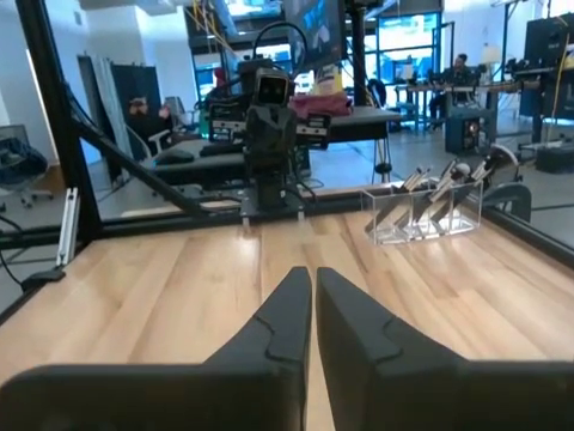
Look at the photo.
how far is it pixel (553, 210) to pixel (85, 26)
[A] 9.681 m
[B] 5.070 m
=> [B] 5.070 m
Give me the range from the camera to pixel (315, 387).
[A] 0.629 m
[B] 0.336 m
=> [B] 0.336 m
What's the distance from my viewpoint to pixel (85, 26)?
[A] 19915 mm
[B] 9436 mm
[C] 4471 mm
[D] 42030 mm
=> [C] 4471 mm
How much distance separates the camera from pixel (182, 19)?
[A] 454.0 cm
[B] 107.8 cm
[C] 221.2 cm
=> [A] 454.0 cm
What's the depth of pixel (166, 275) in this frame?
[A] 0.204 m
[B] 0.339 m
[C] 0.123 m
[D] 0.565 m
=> [D] 0.565 m
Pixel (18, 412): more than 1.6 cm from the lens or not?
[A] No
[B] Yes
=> [B] Yes
